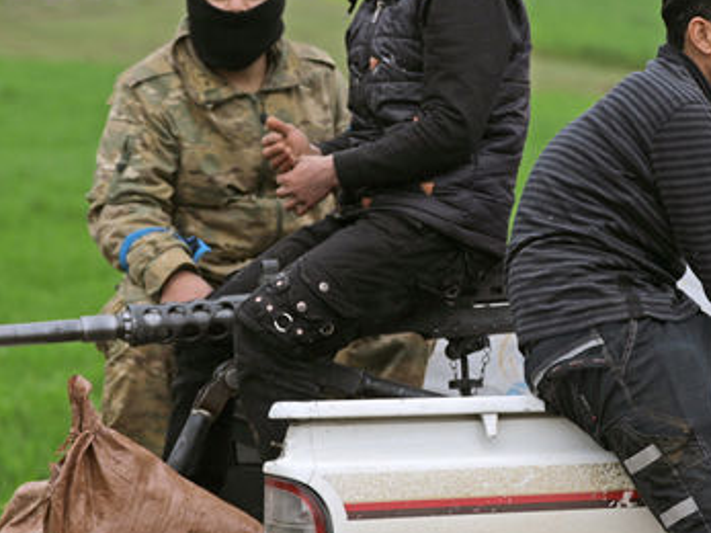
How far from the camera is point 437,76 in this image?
10.3 metres

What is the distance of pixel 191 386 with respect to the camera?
11661 mm

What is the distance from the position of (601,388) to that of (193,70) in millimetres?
3698

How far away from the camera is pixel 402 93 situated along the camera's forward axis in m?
10.6

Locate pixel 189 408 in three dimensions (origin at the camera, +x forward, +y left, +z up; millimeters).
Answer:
(11724, 444, -381)

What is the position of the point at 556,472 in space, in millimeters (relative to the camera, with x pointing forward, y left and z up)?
(9037, -414, -424)

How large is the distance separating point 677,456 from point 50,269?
24.8 meters

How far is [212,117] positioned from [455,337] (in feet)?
5.80

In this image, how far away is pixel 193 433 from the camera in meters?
11.2

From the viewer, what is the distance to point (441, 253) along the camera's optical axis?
10.6m

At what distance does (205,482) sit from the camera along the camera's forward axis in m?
11.5

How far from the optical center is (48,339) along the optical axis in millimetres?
10507

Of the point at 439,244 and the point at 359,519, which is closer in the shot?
the point at 359,519

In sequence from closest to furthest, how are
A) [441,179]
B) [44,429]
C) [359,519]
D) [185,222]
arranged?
[359,519]
[441,179]
[185,222]
[44,429]

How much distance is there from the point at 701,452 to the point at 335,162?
1.85 meters

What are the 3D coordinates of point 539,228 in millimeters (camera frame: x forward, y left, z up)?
(9630, -405, 83)

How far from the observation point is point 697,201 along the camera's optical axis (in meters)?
9.32

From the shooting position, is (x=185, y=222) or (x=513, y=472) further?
(x=185, y=222)

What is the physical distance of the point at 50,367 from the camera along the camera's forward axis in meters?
25.7

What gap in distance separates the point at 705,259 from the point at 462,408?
2.29 ft

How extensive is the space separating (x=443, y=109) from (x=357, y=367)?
1742 mm

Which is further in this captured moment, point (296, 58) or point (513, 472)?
point (296, 58)

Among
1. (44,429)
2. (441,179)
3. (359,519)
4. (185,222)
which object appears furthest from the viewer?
(44,429)
